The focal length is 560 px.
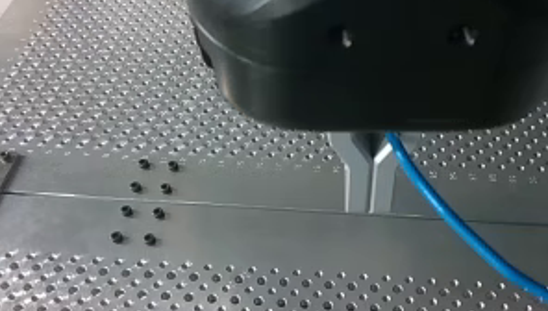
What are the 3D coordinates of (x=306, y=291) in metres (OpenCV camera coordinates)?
(0.028, 0.118, 0.483)

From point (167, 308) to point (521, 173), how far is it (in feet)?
1.21

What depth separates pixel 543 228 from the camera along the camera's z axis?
51.2 cm

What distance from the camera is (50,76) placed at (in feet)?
2.28

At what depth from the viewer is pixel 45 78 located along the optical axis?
0.69 meters

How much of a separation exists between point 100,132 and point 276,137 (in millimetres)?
189

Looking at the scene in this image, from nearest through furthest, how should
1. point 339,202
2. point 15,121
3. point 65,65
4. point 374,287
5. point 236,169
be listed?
1. point 374,287
2. point 339,202
3. point 236,169
4. point 15,121
5. point 65,65

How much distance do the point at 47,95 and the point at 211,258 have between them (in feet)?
0.99

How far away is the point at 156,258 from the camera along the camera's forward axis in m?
0.52

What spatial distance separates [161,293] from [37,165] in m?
0.21

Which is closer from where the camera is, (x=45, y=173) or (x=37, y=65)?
(x=45, y=173)

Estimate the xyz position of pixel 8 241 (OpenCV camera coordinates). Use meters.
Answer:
(-0.242, 0.079, 0.538)

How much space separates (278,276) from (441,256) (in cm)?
14.9

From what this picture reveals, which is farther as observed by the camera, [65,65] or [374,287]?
[65,65]

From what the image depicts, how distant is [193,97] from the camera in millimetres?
659

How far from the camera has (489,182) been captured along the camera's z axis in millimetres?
552

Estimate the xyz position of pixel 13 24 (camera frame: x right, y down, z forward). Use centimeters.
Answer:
(-33.2, -16.7, 76.7)

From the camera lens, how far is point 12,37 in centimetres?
74.7

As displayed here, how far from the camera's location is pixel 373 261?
499mm

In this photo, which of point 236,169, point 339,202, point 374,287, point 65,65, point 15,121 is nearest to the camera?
point 374,287

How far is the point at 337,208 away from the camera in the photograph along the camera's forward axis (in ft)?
1.78

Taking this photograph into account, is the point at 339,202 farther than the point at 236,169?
No

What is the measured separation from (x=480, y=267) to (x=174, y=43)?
0.46 metres
